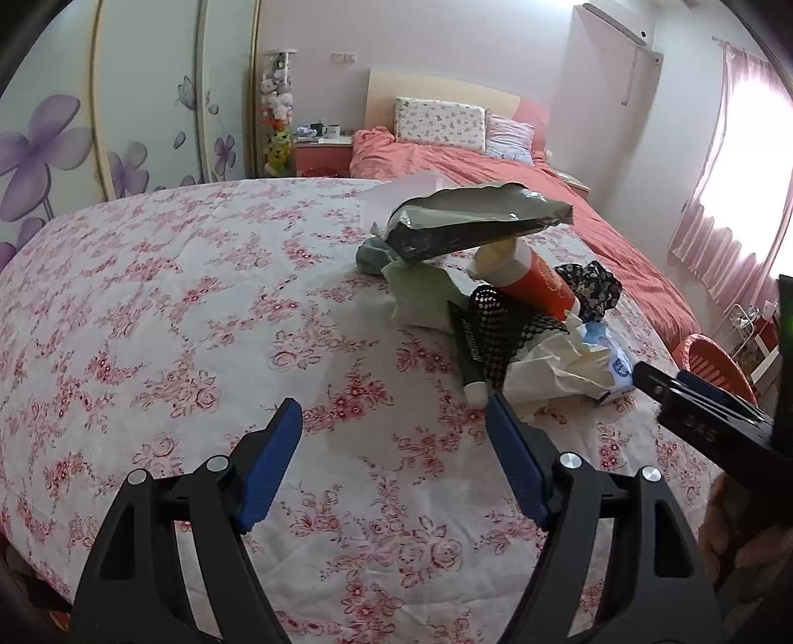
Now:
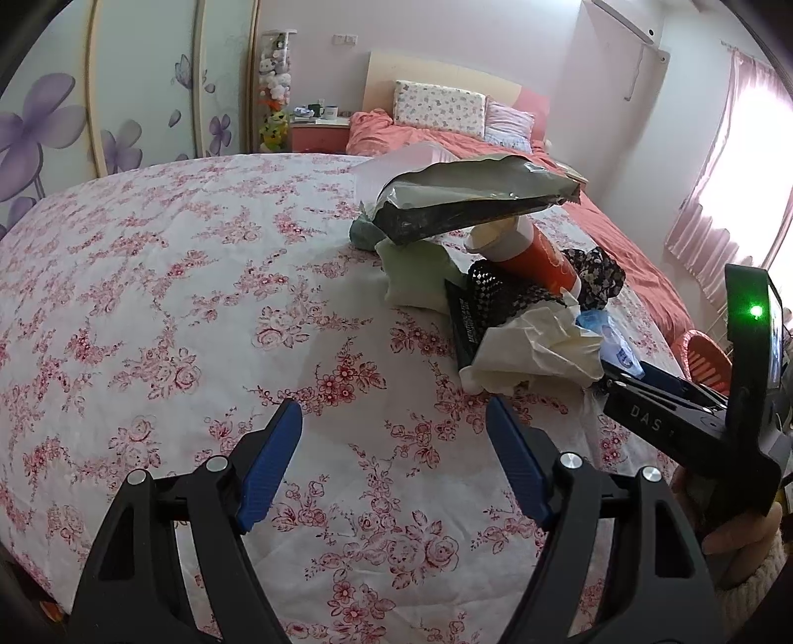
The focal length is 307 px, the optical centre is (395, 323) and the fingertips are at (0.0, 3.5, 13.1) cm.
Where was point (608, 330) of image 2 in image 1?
[606, 341]
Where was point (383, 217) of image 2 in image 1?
[393, 238]
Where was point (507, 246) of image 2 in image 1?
[507, 273]
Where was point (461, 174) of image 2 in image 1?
[464, 199]
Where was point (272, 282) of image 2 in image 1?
[284, 307]
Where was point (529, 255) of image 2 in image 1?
[527, 281]
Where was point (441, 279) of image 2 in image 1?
[444, 300]
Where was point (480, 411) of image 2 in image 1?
[481, 424]
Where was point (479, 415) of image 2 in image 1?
[481, 427]
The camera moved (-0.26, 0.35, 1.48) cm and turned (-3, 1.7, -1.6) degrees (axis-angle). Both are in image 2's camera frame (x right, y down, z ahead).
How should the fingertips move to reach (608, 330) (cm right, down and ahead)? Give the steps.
Match in image 1: (606, 341)
Lens distortion: too large to triangulate
Depth ≈ 21.4 cm
Right of the camera ≈ 18.1 cm
Down from the camera ≈ 0.7 cm
Offset = (right, down, depth) - fingertips = (18.1, 0.7, 21.4) - (0.0, 3.5, 13.1) = (18.1, -2.8, 8.3) cm
Between the fingers? no
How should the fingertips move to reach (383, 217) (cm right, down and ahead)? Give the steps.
Match in image 1: (393, 238)
Lens distortion: too large to triangulate
Depth ≈ 15.9 cm
Right of the camera ≈ -0.6 cm
Down from the camera ≈ -5.7 cm
Offset = (right, down, depth) - fingertips = (-0.6, -5.7, 15.9) - (0.0, 3.5, 13.1) = (-0.6, -9.2, 2.8) cm
Between the fingers? no
